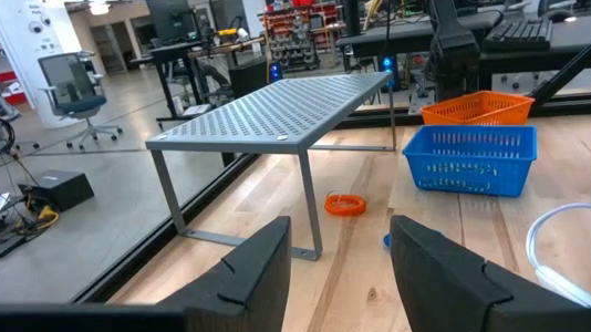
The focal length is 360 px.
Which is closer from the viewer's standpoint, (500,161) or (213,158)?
(500,161)

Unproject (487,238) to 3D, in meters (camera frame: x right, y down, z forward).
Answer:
(0.200, 0.076, 0.363)

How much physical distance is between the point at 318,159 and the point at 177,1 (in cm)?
388.8

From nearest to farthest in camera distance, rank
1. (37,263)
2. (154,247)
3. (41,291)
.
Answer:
(154,247) → (41,291) → (37,263)

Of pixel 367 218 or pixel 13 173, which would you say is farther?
pixel 13 173

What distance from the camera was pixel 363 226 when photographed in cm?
42.8

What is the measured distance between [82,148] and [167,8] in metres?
1.920

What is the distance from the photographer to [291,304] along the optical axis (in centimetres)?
33.2

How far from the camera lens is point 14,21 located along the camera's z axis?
4090 millimetres

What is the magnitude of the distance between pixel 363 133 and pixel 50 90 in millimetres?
4072

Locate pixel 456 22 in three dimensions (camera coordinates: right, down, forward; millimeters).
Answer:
(295, -262, 639)

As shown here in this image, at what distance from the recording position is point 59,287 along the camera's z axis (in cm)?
188.7

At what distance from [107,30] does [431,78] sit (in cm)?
504.2

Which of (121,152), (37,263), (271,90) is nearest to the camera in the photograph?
(271,90)

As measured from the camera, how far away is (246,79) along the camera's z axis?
428.0cm

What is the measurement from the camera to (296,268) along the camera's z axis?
38.0cm

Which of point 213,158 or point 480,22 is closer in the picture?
point 480,22

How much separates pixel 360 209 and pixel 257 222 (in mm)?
137

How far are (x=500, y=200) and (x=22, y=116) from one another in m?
6.513

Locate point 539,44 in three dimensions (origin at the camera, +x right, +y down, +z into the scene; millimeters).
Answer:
(616, -306, 870)

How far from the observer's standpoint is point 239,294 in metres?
0.061

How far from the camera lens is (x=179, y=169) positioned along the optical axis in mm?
3197

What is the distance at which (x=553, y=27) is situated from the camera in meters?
1.137
